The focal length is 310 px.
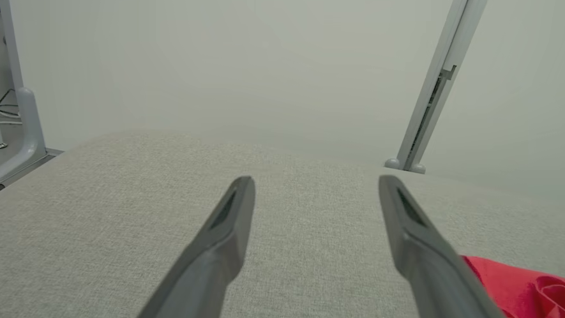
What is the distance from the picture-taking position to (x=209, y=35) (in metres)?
0.74

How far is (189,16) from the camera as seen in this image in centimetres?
72.7

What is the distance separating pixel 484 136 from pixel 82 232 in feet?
2.76

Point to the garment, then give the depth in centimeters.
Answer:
(560, 308), 19.3 centimeters

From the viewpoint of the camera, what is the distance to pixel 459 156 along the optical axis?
778 mm

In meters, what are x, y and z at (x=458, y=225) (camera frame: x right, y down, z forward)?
(0.205, 0.077, 0.337)

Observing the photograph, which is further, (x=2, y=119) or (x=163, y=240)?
(x=2, y=119)

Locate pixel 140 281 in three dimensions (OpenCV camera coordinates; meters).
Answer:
(-0.102, 0.089, 0.237)

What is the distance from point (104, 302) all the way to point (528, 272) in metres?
0.32

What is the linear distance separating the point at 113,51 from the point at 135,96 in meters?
0.11

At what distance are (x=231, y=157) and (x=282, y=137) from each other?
407mm

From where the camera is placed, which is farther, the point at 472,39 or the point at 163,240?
the point at 472,39

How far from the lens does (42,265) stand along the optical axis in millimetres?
245

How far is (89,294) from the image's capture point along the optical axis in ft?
0.74

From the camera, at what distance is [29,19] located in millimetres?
772

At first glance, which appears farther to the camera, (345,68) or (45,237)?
(345,68)

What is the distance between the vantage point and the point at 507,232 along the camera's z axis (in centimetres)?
33.7

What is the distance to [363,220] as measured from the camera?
32.5cm
